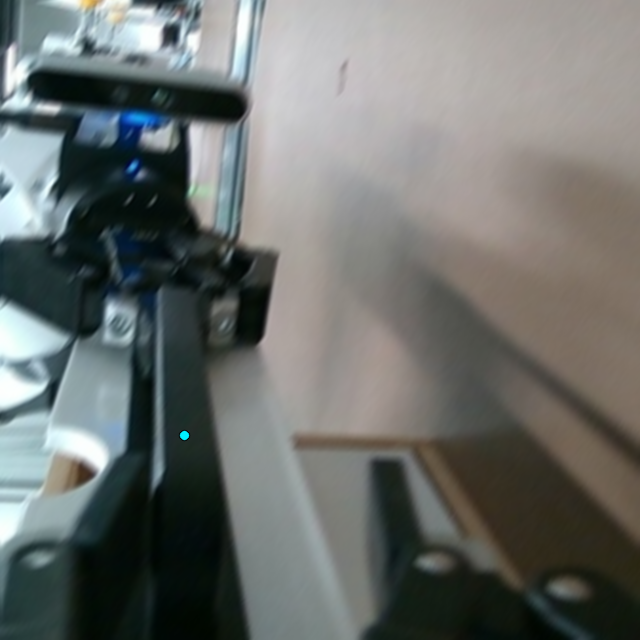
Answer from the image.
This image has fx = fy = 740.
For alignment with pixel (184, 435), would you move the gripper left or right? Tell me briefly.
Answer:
Pixel (184, 435)? left.
